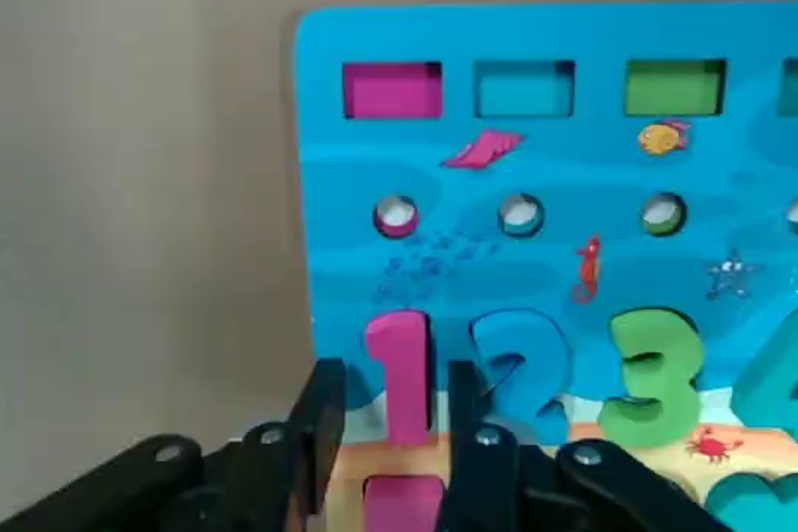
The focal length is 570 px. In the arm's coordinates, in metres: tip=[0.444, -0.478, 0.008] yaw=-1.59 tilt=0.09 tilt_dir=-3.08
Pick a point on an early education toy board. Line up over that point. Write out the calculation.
Early education toy board: pixel (617, 34)
Going straight down, the gripper lands at: (399, 372)
Error right in the image ≈ 0.058 m
Error up in the image ≈ 0.094 m
Image right, in the arm's axes = (cos(yaw), sin(yaw)) = (cos(-1.59), sin(-1.59)) = (-0.019, -1.000)
Image up, in the arm's axes = (-sin(yaw), cos(yaw)) = (1.000, -0.019)
Move = error right · image right + error up · image up = 0.058 · (-0.019, -1.000) + 0.094 · (1.000, -0.019) = (0.093, -0.060) m
Goal = tip + move = (0.444, -0.478) + (0.093, -0.060) = (0.537, -0.538) m
Distance to move = √(0.093² + (-0.060)²) = 0.111 m
Lined up before the move (within 0.02 m)? 0.111 ≥ 0.02, so no
